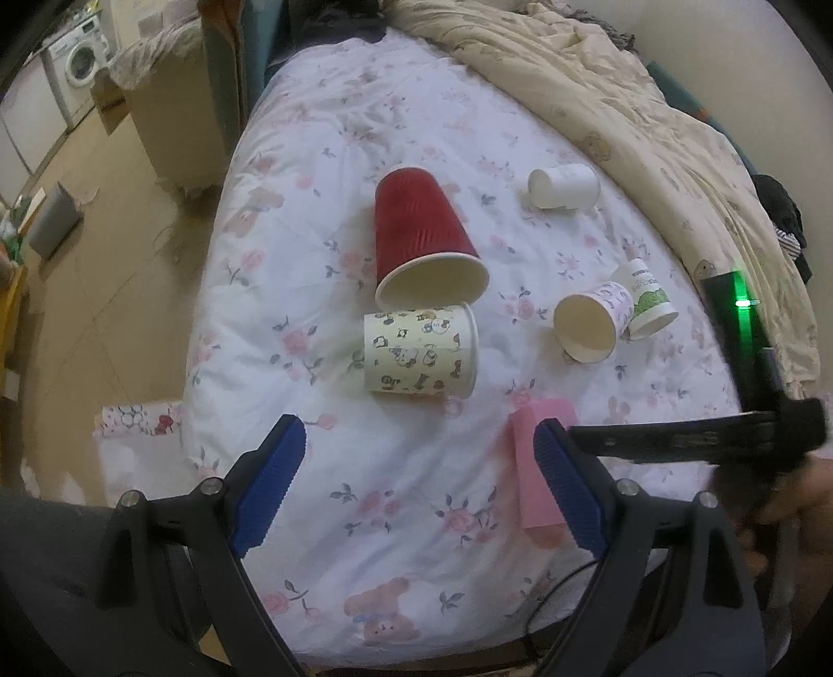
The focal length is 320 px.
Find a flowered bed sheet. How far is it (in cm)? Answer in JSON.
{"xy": [394, 553], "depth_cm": 18.9}
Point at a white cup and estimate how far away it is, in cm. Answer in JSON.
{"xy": [571, 186], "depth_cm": 33.2}
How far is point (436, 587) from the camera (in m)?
0.180
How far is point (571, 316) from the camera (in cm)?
27.5
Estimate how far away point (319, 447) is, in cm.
20.0
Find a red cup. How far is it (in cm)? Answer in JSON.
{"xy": [429, 264], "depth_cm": 20.6}
